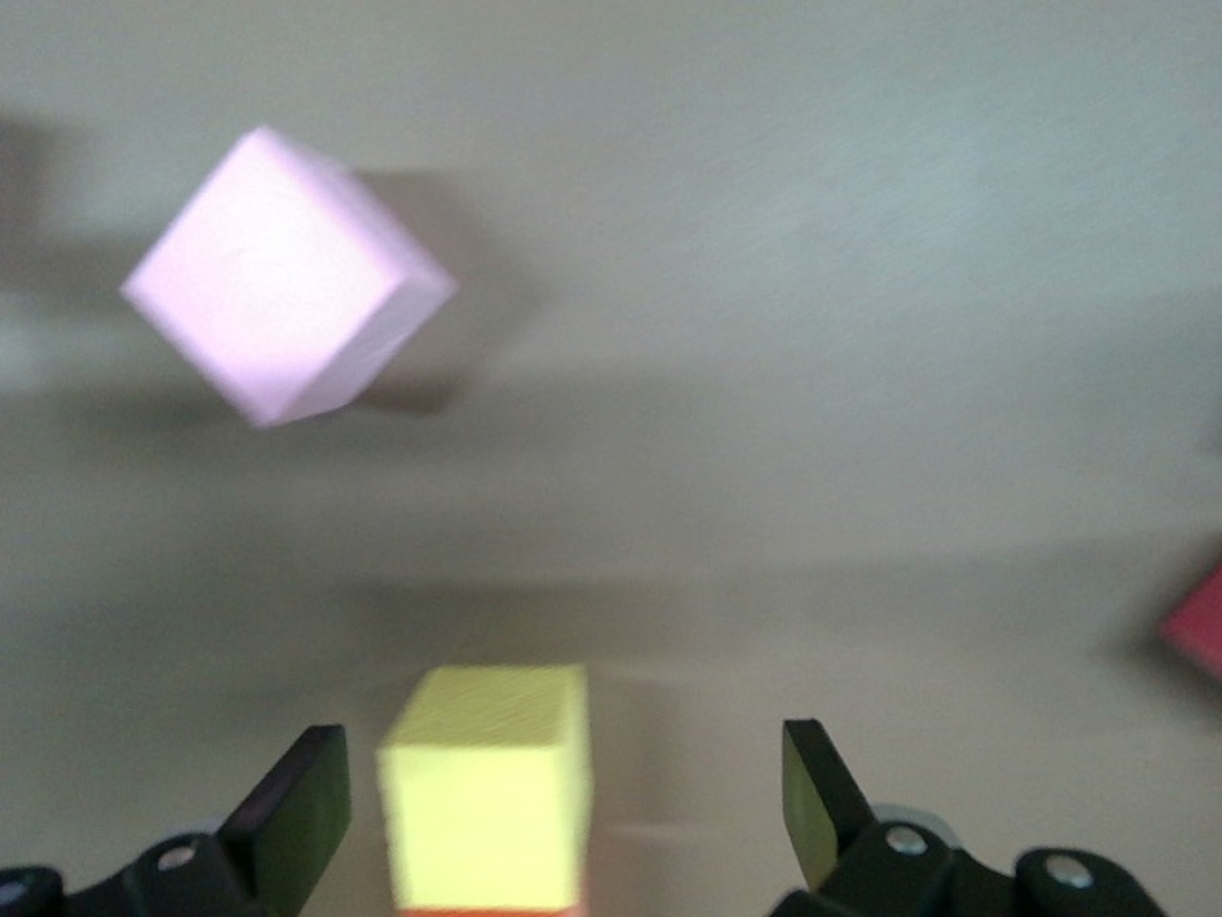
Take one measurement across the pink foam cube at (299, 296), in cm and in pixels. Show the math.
Real size ≈ 7.8 cm
Endpoints: (194, 197), (379, 371)
Apparent size = sqrt((379 - 194)^2 + (371 - 197)^2) = 254 px
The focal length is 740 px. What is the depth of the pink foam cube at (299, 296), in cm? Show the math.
Depth = focal length * real size / apparent size = 740 * 7.8 / 254 = 22.7 cm
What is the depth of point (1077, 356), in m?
0.262
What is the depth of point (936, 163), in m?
0.251
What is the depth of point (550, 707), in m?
0.267
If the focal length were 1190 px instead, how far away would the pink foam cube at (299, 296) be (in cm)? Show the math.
Depth = focal length * real size / apparent size = 1190 * 7.8 / 254 = 36.5 cm
